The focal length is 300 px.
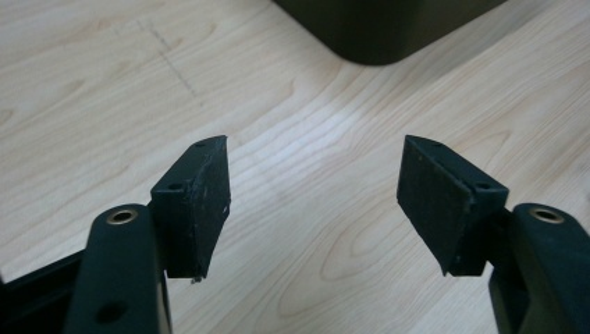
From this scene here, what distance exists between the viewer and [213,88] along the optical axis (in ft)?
0.76

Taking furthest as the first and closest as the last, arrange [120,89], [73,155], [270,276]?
[120,89], [73,155], [270,276]

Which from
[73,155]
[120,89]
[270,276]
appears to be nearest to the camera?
[270,276]

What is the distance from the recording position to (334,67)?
24.7 centimetres

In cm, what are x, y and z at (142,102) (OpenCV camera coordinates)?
(-11.2, -4.8, 22.2)

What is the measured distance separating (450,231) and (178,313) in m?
0.14

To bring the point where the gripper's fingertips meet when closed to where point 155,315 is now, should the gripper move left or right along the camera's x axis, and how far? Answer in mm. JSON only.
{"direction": "left", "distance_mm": 33}

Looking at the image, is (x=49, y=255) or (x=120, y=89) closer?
(x=49, y=255)

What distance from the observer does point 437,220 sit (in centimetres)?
8.6

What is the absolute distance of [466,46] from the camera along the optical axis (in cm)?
26.5

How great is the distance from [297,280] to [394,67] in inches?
7.33

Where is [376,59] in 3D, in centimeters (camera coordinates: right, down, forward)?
(6.7, -8.6, 24.1)

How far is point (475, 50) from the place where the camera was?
0.860 feet

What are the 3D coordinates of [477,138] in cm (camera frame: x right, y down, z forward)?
(13.2, -2.0, 21.4)

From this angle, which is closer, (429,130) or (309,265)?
(309,265)

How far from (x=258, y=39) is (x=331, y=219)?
17.2cm

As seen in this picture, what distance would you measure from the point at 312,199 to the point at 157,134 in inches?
4.57

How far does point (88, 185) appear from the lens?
0.614 feet

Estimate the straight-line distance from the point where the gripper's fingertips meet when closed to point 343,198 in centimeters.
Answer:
7.9

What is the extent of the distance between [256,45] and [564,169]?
0.25m

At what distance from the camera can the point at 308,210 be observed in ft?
0.60

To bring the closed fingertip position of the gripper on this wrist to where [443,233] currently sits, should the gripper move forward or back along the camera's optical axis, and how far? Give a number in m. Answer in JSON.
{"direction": "back", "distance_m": 0.029}

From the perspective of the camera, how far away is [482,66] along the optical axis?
0.25m

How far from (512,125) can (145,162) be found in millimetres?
262

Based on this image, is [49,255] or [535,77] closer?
[49,255]

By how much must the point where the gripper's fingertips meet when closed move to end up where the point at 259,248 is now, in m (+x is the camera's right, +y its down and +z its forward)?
(-0.030, 0.040, 0.058)

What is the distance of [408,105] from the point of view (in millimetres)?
228
